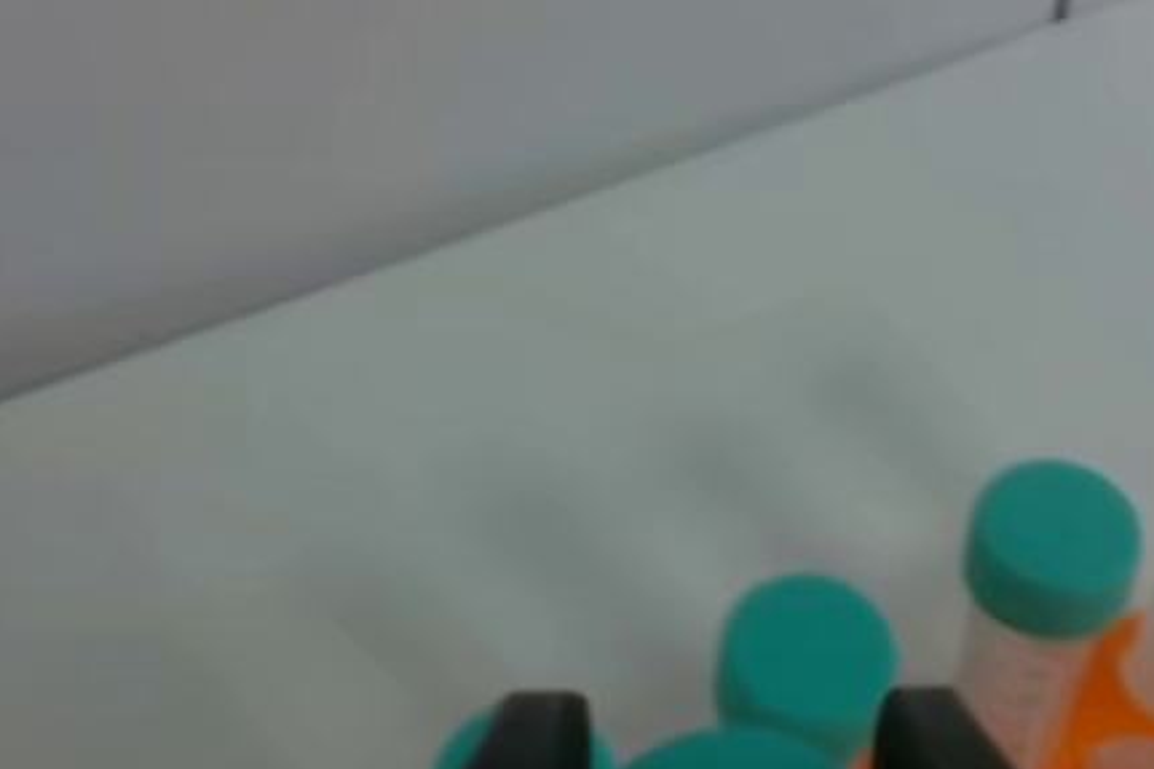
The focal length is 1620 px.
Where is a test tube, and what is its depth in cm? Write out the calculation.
Pixel: (1053, 539)
Edge pixels: (966, 579), (1093, 642)
Size in the image = √((1093 − 966)² + (642 − 579)²) = 142 px
True size ≈ 2.0 cm
Distance from the camera = focal length × true size ÷ size in the image = 1620 × 2.0 ÷ 142 = 22.8 cm
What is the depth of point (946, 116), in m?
0.457
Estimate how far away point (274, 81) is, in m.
0.374
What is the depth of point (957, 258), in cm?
42.1
